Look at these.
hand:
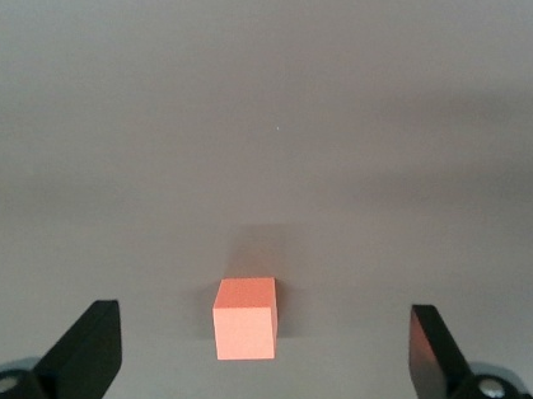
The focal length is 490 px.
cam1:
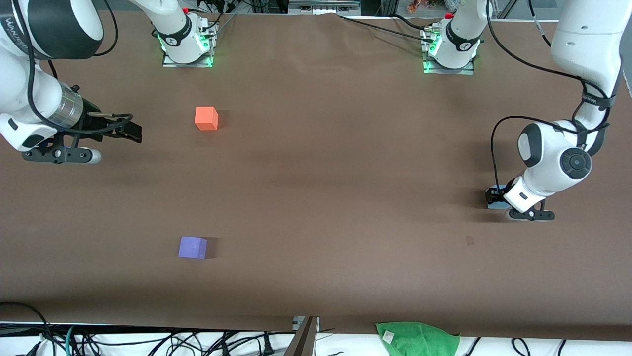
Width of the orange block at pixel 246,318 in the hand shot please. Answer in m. approx. 0.069 meters
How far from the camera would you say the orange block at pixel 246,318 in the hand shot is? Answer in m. approx. 0.512 meters
